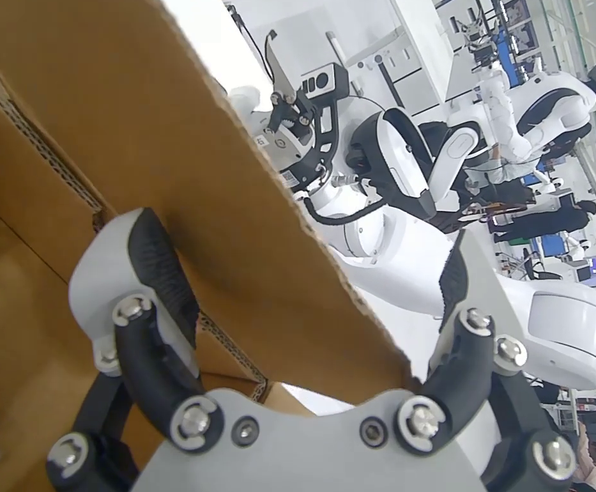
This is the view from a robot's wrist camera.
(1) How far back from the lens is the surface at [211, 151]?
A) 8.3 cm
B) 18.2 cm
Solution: A
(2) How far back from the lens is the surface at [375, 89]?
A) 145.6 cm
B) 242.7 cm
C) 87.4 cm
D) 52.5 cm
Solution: B
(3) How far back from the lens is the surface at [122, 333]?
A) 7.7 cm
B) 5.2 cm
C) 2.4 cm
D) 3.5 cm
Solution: A
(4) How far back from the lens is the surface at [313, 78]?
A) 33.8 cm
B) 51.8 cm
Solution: A
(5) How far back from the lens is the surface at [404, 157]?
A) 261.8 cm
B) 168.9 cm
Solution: B
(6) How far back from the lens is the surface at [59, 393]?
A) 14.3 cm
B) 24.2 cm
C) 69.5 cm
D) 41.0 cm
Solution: B
